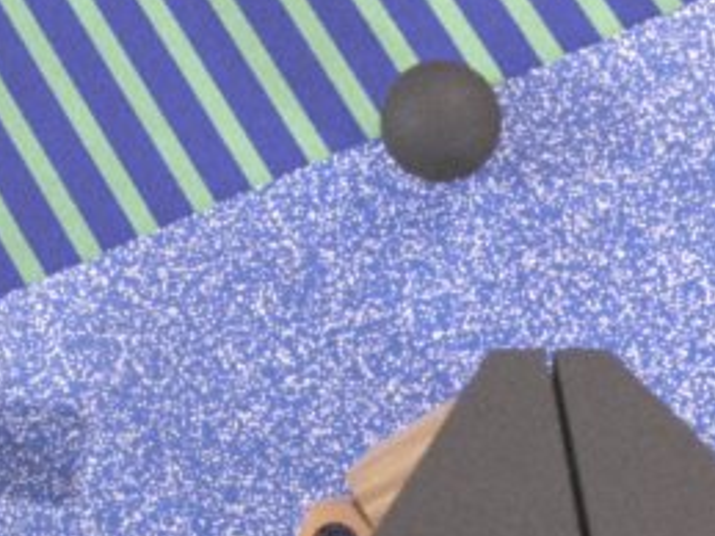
Prompt: How far from the camera would you say the surface at (299,178) is?
[A] 28.5 centimetres
[B] 6.5 centimetres
[C] 13.6 centimetres
[D] 3.1 centimetres
Response: [A] 28.5 centimetres

Prompt: Depth of the ball at (440,120) from the viewer?
[A] 11.2 centimetres
[B] 23.5 centimetres
Response: [B] 23.5 centimetres

Prompt: From this vantage point, how far off is the surface at (258,114)?
[A] 14.6 centimetres
[B] 29.0 centimetres
[C] 57.7 centimetres
Response: [B] 29.0 centimetres

Prompt: How far is the surface at (111,167) to the surface at (302,426)?
[A] 6.0 centimetres
[B] 11.6 centimetres
Response: [B] 11.6 centimetres

Prompt: Depth estimate for the surface at (302,426), please.
[A] 54.9 centimetres
[B] 28.3 centimetres
[C] 14.6 centimetres
Response: [B] 28.3 centimetres

